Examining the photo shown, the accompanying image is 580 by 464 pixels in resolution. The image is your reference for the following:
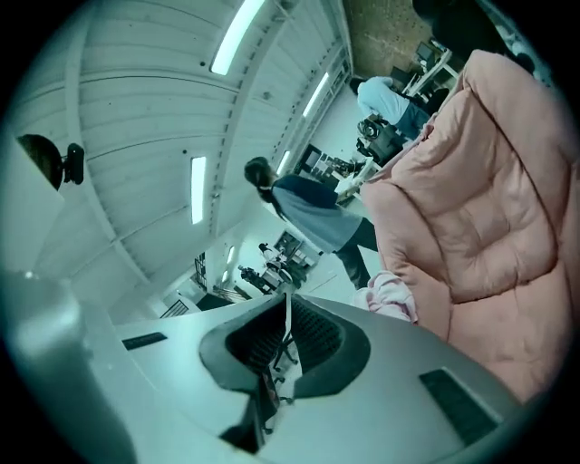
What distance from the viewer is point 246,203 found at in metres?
4.249

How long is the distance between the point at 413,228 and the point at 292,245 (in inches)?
148.88

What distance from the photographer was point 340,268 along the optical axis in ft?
7.782

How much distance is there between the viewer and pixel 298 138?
3.924 m

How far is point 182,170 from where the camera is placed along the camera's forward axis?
170.0 cm

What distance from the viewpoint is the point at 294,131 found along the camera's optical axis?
11.035 feet

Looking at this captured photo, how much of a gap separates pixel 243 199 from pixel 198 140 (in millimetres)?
2490

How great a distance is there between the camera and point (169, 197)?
1.752m

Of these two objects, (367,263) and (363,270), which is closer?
(363,270)

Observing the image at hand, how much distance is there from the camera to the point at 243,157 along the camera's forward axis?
276.8 centimetres

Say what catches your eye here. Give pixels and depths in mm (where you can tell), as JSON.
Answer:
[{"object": "cloth", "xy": [391, 296], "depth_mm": 281}, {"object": "seat", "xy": [480, 199]}]

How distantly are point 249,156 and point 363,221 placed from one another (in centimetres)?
306.9

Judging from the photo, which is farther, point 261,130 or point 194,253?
point 194,253

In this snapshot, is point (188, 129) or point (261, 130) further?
point (261, 130)

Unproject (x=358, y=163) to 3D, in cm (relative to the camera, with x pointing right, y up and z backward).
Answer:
(98.8, 97.2, -175.6)

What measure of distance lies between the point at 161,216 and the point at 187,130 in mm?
1431

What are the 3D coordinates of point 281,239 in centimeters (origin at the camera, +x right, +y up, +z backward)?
(-26.5, -27.6, -418.1)

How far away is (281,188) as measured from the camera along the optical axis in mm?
839
